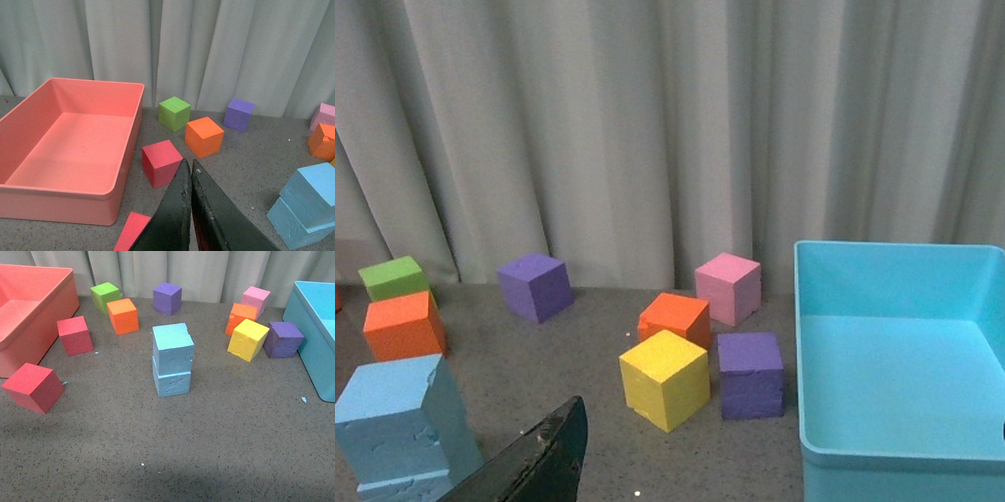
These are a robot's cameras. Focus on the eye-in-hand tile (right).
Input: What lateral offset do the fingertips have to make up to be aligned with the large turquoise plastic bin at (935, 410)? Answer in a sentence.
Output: The left/right displacement of the large turquoise plastic bin at (935, 410) relative to the tool tip is 0.177 m to the right.
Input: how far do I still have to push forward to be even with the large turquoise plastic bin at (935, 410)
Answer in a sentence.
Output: Along where the gripper points, the separation between its tips and the large turquoise plastic bin at (935, 410) is 0.295 m.
